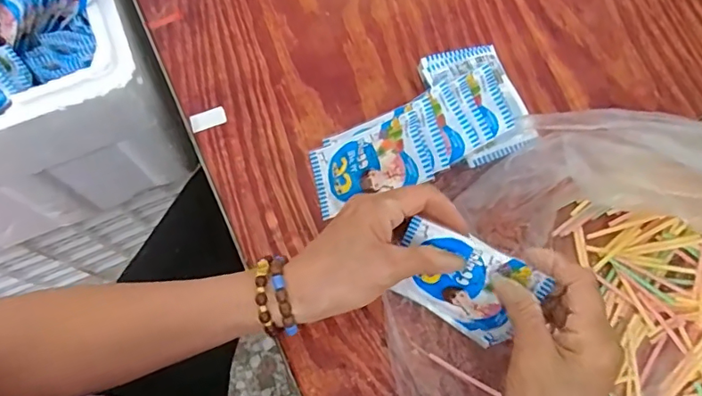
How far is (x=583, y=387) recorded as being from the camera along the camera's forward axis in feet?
0.961

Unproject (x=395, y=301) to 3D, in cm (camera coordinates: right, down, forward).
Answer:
(3.6, 8.5, 41.9)

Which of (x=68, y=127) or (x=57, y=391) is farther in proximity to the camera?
(x=68, y=127)

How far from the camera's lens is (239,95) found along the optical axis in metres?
0.479

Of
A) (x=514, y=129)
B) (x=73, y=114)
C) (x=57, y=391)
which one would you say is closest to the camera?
(x=57, y=391)

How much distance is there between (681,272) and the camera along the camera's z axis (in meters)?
0.425

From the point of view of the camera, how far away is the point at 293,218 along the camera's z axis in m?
0.444

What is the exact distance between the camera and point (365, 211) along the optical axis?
33.6cm

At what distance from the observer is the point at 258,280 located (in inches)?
13.07

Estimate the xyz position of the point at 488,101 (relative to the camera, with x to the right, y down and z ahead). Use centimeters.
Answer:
(11.3, -8.0, 41.9)

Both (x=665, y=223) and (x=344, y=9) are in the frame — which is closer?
(x=665, y=223)

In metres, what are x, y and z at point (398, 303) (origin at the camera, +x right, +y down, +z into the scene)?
(0.039, 0.087, 0.418)

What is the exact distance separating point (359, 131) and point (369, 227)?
0.459 ft

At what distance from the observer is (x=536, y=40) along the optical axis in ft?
1.641

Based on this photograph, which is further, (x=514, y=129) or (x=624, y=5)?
(x=624, y=5)

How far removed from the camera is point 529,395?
0.993 ft

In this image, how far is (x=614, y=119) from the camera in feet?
1.221

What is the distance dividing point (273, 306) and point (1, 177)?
360 millimetres

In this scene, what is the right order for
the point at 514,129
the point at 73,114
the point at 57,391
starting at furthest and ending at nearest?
the point at 73,114 → the point at 514,129 → the point at 57,391

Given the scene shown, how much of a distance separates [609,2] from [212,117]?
16.18 inches

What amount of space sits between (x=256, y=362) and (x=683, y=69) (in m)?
0.845

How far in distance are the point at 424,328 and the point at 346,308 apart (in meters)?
0.106

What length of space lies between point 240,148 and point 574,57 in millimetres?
332
